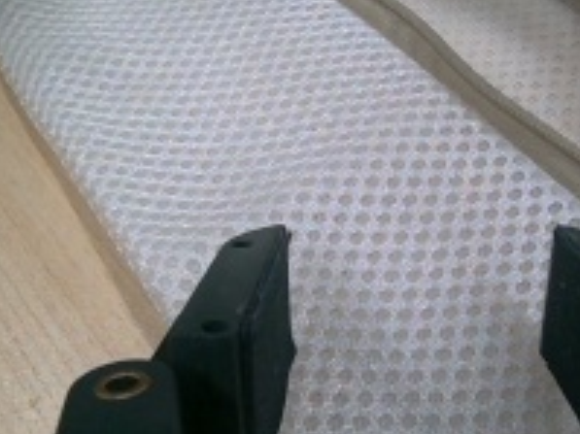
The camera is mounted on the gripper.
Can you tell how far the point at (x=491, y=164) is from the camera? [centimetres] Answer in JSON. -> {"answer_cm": 13.1}
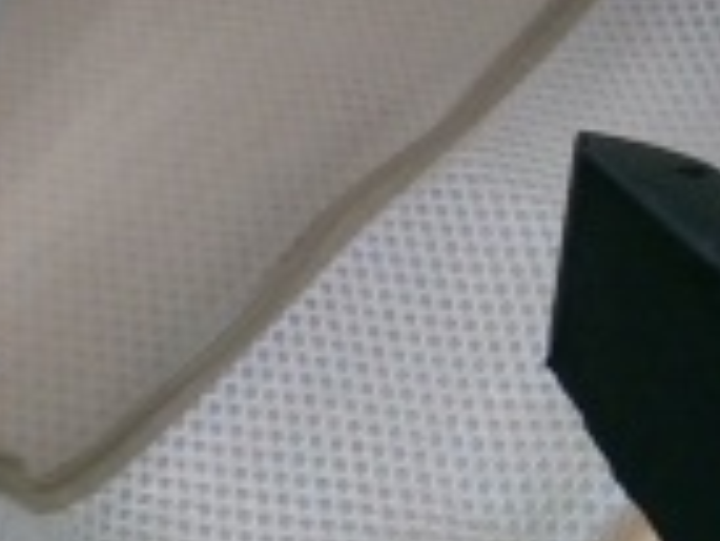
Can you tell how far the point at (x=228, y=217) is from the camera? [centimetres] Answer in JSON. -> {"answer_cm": 24.2}
